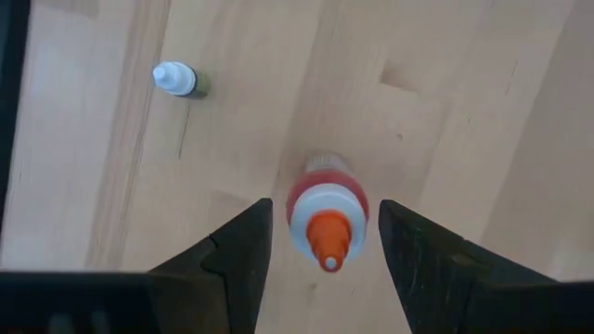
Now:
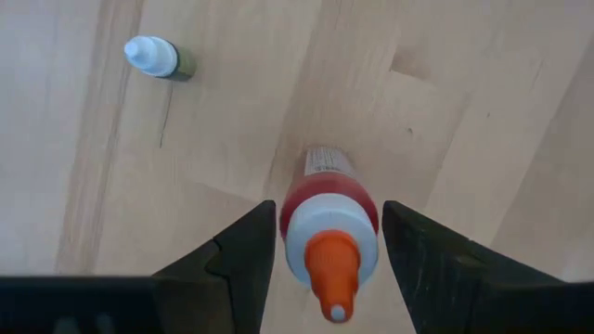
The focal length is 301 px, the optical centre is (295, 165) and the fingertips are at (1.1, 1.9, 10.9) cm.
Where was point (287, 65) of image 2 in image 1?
[288, 83]
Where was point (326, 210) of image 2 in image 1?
[321, 196]
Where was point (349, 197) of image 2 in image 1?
[341, 186]
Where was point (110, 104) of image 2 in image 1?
[136, 121]
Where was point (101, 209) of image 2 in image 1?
[127, 216]
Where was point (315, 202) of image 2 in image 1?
[315, 190]
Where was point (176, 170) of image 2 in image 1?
[193, 178]
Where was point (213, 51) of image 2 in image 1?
[225, 72]
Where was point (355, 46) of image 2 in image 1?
[348, 65]
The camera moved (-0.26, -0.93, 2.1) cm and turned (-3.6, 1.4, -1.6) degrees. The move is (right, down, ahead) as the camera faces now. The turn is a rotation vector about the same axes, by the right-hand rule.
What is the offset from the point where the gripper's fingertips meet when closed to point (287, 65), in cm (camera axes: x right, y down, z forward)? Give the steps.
Same point in image 1: (288, 83)
Lens distortion: small
Corrected for the turn = (288, 83) rotated by (3.6, -1.4, 1.6) degrees = (283, 62)
Shift in x = 283 − 287 = -4 px, too small to triangulate
Depth by eye ≈ 16.8 cm
Right of the camera = (x − centre x) × depth ÷ focal length = (287 − 295) × 16.8 ÷ 301 = -0.4 cm
Down from the camera = (y − centre y) × depth ÷ focal length = (65 − 165) × 16.8 ÷ 301 = -5.6 cm
From the fingertips = (right, down, depth) − fingertips = (-0.4, -5.6, 16.8) − (1.1, 1.9, 10.9) = (-1.5, -7.5, 5.9) cm
Between the fingers? no
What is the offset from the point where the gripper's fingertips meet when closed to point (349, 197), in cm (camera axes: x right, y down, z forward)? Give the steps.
Same point in image 1: (341, 186)
Lens distortion: small
Corrected for the turn = (341, 186) rotated by (3.6, -1.4, 1.6) degrees = (333, 168)
Shift in y = 168 − 197 = -29 px
Pixels from centre = 168 − 165 = 3 px
Depth = (focal length × move down − pixels from centre × move ahead) ÷ shift = (301 × (-0.93) − 3 × 2.1) ÷ (-29) = (-279.93 − 6.3) ÷ (-29) = -286.23 ÷ (-29) = 9.9 cm
Right of the camera = (x − centre x) × depth ÷ focal length = (349 − 295) × 9.9 ÷ 301 = 1.8 cm
Down from the camera = (y − centre y) × depth ÷ focal length = (197 − 165) × 9.9 ÷ 301 = 1.1 cm
From the fingertips = (right, down, depth) − fingertips = (1.8, 1.1, 9.9) − (1.1, 1.9, 10.9) = (0.7, -0.8, -1.0) cm
Between the fingers? maybe
